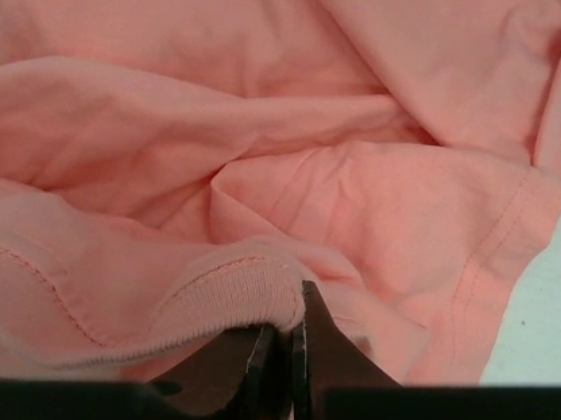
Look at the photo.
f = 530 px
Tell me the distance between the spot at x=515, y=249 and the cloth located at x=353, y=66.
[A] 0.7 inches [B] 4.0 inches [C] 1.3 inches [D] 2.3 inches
[B] 4.0 inches
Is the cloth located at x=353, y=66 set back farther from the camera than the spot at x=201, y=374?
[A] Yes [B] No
[A] Yes
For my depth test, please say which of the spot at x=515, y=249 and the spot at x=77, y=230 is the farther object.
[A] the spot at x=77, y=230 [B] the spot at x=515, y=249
[B] the spot at x=515, y=249
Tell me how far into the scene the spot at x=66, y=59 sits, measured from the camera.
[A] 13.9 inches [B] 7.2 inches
[B] 7.2 inches
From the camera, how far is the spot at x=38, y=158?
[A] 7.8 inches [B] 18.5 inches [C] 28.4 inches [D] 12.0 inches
[A] 7.8 inches
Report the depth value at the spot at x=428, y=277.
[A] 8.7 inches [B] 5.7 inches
[A] 8.7 inches
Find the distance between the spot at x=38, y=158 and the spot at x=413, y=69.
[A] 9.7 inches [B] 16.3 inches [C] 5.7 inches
[C] 5.7 inches
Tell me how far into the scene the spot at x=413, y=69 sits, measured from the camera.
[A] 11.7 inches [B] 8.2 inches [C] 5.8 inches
[B] 8.2 inches
